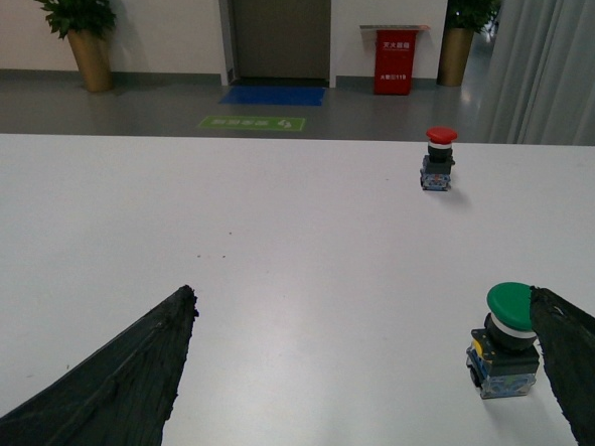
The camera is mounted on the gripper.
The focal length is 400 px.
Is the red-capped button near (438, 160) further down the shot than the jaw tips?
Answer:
No
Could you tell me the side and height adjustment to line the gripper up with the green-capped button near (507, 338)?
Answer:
Right by 102 millimetres, then down by 116 millimetres
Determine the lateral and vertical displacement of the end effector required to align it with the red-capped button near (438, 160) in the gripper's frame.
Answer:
Right by 133 millimetres, then down by 126 millimetres
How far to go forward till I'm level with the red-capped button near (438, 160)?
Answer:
384 millimetres
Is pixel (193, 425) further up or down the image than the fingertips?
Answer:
Down
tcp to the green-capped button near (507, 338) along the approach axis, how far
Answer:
91 millimetres
